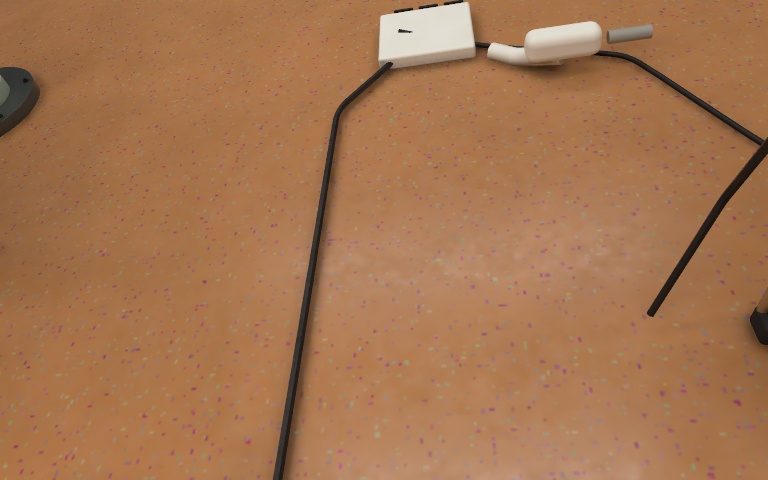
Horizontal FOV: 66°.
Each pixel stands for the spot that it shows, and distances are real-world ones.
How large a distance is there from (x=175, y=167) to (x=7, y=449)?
897 millimetres

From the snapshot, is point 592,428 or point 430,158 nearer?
point 592,428

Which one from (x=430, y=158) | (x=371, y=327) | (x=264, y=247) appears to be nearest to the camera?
(x=371, y=327)

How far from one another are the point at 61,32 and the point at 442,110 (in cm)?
186.9

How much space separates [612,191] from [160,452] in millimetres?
1215

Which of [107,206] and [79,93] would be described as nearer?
[107,206]

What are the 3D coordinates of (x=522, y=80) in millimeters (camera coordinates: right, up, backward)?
(428, 493, -1816)

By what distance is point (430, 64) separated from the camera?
1955mm

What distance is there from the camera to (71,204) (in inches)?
71.88

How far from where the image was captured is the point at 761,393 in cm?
110.5

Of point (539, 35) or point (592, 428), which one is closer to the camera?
point (592, 428)

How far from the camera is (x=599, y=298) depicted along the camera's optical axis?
129.2 centimetres

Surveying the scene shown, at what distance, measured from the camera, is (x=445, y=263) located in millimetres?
1427

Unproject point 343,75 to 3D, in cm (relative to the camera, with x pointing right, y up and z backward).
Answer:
(-13.8, 56.1, -200.4)

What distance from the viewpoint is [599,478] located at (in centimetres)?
106.2

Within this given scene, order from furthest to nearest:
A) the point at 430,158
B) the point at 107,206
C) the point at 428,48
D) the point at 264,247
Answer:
the point at 428,48 → the point at 107,206 → the point at 430,158 → the point at 264,247

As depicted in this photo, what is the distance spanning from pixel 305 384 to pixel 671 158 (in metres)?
1.074

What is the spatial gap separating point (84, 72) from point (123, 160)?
67.1 cm

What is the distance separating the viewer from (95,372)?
1.407 meters

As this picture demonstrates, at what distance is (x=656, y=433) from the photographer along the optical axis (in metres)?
1.093

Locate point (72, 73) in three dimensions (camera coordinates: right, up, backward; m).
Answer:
(-1.244, 0.665, -2.348)

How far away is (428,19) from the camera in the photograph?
2039mm

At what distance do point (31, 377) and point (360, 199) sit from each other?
3.048 feet
